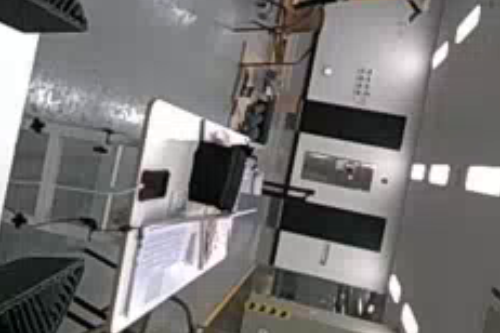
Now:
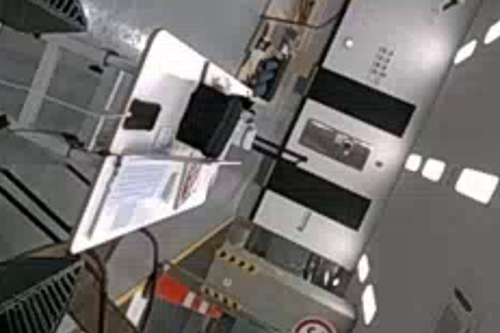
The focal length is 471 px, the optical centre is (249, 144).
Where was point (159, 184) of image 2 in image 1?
[181, 248]
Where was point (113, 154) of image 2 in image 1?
[134, 228]
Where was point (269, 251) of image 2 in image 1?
[297, 292]
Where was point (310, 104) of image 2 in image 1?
[304, 138]
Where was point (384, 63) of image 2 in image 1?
[365, 83]
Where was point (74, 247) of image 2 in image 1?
[113, 329]
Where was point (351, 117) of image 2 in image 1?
[347, 141]
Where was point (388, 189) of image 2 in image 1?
[400, 203]
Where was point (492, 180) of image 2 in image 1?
[499, 172]
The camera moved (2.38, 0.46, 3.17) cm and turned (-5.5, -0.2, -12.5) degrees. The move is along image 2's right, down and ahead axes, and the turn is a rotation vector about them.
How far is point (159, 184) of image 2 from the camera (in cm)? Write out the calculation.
Match in image 1: (181, 248)
Lens distortion: small
Without the rotation = (181, 248) rotated by (5.5, 0.2, 12.5) degrees = (168, 185)
Shift in x = 168 - 159 = 9 px, too small to triangulate
Estimated depth ≈ 153.6 cm
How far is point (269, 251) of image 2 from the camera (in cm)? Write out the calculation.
Match in image 1: (297, 292)
Lens distortion: small
Without the rotation = (297, 292) rotated by (5.5, 0.2, 12.5) degrees = (270, 251)
Shift in x = 270 - 269 = 1 px, too small to triangulate
Estimated depth ≈ 961.7 cm
